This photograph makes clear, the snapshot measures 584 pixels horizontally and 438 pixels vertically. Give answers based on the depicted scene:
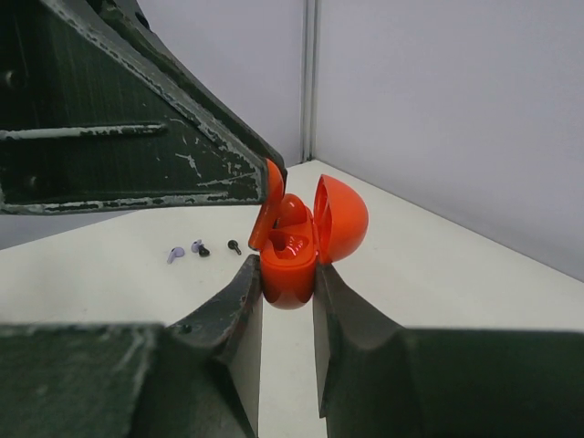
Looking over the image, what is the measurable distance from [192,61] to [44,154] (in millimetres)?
653

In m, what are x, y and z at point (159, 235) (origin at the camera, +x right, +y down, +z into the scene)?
(-0.224, 0.024, 0.592)

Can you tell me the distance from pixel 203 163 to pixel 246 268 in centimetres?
4.1

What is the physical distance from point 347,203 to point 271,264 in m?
0.034

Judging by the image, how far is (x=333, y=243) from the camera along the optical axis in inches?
4.66

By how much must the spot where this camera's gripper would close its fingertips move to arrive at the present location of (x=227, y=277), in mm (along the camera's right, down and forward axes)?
(-91, 62, 353)

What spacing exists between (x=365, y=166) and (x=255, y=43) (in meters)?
0.356

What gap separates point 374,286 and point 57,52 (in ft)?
1.478

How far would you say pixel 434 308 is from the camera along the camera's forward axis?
1.495ft

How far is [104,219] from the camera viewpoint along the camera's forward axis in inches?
26.90

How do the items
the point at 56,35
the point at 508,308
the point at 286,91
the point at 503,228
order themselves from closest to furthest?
the point at 56,35, the point at 508,308, the point at 503,228, the point at 286,91

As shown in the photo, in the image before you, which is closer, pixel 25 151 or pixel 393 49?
pixel 25 151

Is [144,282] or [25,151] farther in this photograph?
[144,282]

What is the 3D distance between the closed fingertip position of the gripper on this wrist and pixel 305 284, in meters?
0.026

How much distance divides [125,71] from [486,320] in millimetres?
474

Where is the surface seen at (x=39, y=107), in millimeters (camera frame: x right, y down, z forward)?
(-77, -35, 107)

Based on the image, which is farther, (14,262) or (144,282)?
(14,262)

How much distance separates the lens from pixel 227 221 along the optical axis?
0.636 m

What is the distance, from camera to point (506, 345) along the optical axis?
0.033 m

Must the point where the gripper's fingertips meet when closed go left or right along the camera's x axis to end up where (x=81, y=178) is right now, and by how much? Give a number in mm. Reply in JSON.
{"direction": "left", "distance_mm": 66}

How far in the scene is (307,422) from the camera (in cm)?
32.7

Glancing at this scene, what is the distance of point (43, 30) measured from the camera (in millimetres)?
99

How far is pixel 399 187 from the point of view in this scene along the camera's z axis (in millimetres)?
750

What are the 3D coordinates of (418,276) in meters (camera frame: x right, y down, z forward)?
(0.180, 0.080, 0.509)

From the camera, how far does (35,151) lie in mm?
108

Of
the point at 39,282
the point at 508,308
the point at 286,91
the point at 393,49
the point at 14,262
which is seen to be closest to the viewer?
the point at 508,308

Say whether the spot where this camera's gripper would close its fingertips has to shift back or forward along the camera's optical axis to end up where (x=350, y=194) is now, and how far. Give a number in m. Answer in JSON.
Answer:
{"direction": "back", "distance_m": 0.020}
